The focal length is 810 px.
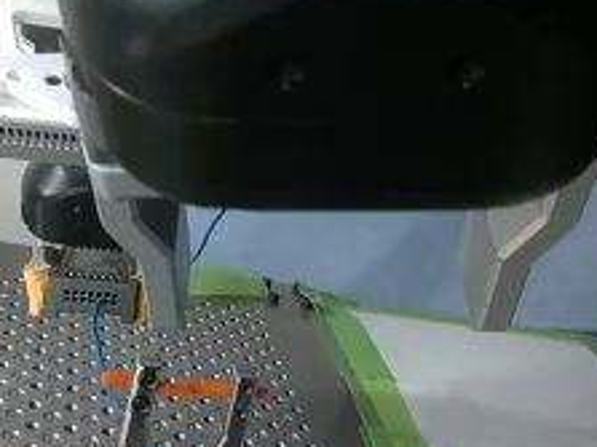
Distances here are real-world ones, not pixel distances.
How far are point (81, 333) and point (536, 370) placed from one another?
0.38m

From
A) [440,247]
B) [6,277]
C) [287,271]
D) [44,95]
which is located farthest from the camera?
[440,247]

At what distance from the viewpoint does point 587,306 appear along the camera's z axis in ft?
2.72

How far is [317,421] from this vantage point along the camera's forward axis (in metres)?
0.51

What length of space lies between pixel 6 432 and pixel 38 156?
0.19 m

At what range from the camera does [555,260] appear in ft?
2.86

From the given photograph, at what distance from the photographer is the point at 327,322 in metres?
0.65

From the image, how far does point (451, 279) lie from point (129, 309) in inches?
17.97

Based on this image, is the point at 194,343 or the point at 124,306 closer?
the point at 124,306

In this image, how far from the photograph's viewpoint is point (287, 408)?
0.51 metres

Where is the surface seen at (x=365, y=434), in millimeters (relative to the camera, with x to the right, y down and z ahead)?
(42, 133, 507)

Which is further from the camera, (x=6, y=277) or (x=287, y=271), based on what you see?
(x=287, y=271)

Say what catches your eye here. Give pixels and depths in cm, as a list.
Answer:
- connector (84, 290): 40.9 cm

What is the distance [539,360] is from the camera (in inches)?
27.72

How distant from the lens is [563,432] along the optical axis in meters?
0.59

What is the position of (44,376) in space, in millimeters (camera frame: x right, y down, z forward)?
(-151, 91, 475)

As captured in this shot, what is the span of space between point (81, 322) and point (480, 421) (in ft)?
0.93

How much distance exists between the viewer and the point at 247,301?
0.66 metres
